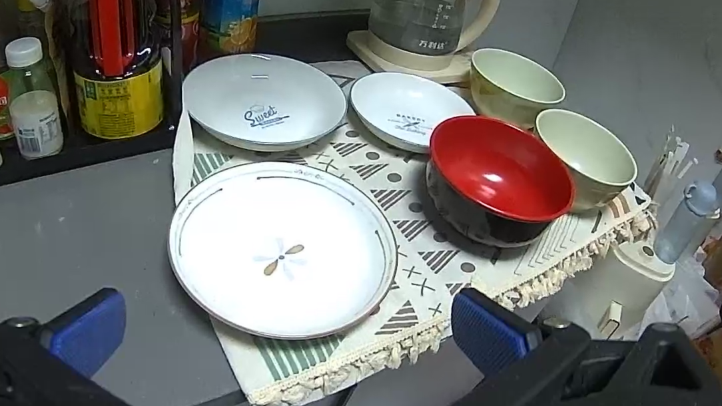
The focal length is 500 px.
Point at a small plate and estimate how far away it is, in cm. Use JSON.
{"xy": [286, 251], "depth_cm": 44.8}
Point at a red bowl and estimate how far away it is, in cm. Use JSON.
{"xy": [494, 163], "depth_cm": 53.8}
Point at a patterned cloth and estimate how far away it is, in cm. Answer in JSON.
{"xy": [279, 374], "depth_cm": 36.0}
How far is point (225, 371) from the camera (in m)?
0.360
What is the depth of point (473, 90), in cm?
66.8
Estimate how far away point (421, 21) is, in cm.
66.8
